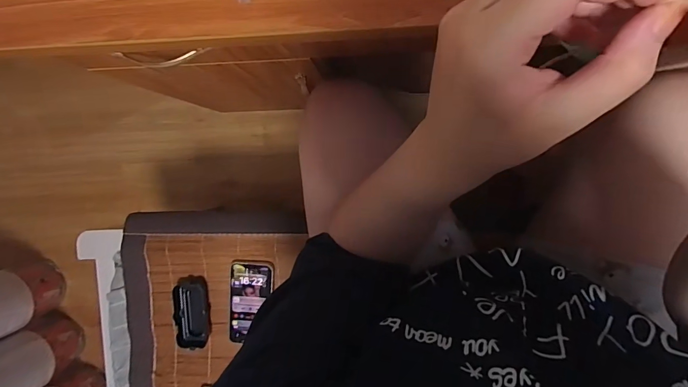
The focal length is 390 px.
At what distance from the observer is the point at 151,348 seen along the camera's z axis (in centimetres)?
67.4

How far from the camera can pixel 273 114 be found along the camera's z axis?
102.3 centimetres

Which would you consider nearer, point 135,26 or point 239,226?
point 135,26

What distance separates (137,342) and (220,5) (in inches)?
24.53

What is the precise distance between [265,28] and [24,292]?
3.928 ft

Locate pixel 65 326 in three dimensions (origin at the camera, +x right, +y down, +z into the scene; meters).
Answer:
(-0.817, 0.389, 1.129)

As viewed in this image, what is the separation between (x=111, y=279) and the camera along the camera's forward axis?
690mm

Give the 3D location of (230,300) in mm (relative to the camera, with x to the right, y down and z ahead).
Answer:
(-192, 181, 653)

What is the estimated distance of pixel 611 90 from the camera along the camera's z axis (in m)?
0.160

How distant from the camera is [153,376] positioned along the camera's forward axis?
676 mm

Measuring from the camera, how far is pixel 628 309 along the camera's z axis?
31.2 centimetres

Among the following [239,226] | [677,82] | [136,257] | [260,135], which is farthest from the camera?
[260,135]

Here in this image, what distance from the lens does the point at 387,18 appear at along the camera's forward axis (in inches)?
11.15

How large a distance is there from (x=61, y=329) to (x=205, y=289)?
775mm

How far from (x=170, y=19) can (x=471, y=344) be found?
336 mm

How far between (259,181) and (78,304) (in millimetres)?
667

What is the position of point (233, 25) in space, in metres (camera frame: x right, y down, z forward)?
(-0.084, -0.127, 0.292)

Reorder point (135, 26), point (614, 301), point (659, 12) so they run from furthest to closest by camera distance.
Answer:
point (614, 301), point (135, 26), point (659, 12)

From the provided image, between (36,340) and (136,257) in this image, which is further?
(36,340)

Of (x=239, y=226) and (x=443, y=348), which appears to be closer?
(x=443, y=348)

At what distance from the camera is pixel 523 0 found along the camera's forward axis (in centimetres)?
14.8

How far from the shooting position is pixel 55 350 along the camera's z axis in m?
1.100

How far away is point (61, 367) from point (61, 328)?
0.109 metres
